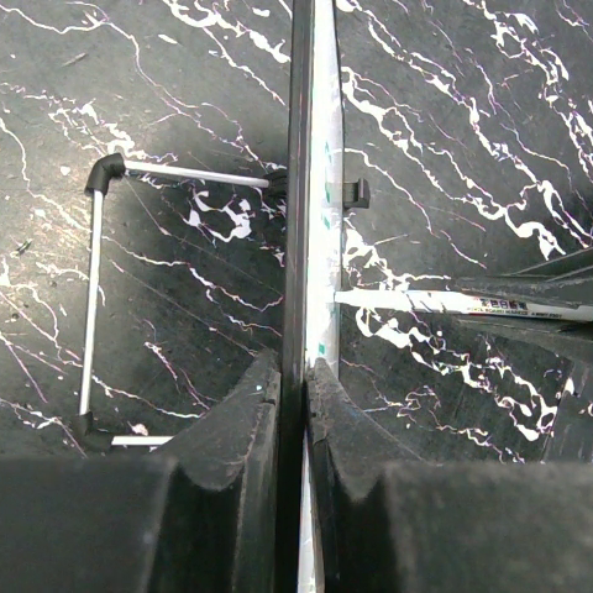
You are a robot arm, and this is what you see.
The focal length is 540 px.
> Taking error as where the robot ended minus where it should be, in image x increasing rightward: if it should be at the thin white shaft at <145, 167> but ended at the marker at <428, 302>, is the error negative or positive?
Positive
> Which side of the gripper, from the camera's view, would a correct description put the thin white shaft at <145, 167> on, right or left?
Left
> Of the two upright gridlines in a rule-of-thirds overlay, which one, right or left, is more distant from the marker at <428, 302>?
Left
